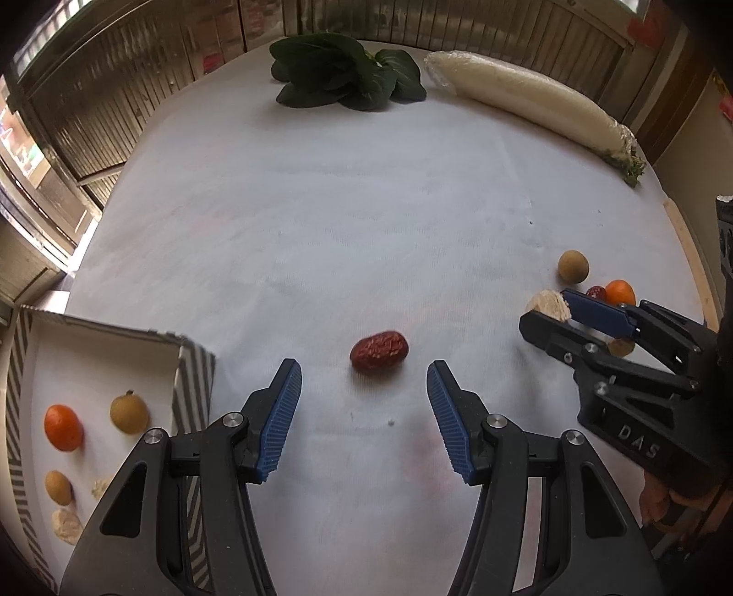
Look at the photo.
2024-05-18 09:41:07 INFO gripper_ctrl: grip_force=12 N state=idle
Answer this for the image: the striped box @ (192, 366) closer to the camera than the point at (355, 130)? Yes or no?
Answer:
Yes.
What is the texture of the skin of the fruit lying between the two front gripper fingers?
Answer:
Its skin is wrinkled and slightly shiny.
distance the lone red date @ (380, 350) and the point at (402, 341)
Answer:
Around 1.2 centimeters.
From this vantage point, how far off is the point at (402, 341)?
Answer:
Around 13.4 centimeters.
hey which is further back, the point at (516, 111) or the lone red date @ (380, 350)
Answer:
The point at (516, 111).
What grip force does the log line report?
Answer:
12 N
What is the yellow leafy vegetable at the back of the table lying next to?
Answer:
The leafy vegetable is green, not yellow; it's beside a long white vegetable.
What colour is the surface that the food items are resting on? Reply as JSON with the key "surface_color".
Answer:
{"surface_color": "white"}
